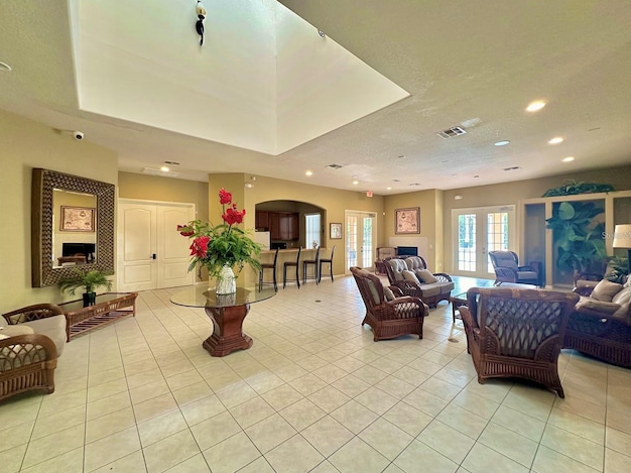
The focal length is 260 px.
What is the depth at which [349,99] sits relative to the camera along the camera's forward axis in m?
3.42

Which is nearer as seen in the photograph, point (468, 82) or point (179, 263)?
point (468, 82)

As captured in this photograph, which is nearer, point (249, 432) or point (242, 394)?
point (249, 432)

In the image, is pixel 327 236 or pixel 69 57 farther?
pixel 327 236

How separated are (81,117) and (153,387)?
3.34 m

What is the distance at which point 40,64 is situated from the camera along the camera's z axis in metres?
2.31

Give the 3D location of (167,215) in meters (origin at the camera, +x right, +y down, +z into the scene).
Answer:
(-3.89, -0.56, 6.94)

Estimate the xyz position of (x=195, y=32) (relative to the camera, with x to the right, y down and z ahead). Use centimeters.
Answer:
(-169, -286, 367)

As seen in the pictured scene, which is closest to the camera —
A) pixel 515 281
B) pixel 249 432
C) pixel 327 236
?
pixel 249 432

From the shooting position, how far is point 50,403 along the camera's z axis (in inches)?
89.2

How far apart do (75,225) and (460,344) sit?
5.89 meters

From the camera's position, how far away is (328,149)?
4.60 meters

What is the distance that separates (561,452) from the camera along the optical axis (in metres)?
1.70

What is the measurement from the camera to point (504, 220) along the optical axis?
7.76 metres

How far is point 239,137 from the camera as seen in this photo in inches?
169

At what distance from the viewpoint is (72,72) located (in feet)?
8.21

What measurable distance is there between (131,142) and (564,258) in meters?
9.43

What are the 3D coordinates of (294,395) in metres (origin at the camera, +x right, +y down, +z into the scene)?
(-0.18, 1.42, 2.35)

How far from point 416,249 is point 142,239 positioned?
8350mm

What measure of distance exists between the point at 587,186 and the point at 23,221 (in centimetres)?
1038

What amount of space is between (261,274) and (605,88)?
21.3ft

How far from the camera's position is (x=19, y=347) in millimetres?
2305

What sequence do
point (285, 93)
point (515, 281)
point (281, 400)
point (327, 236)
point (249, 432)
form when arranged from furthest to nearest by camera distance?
1. point (327, 236)
2. point (515, 281)
3. point (285, 93)
4. point (281, 400)
5. point (249, 432)
